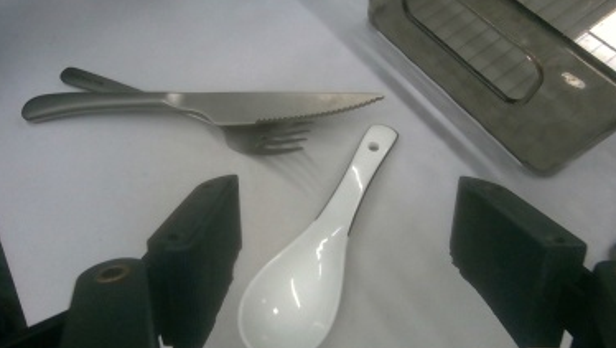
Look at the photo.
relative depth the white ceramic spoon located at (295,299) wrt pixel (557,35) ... 33 mm.
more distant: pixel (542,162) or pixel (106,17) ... Pixel (106,17).
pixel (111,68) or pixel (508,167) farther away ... Pixel (111,68).
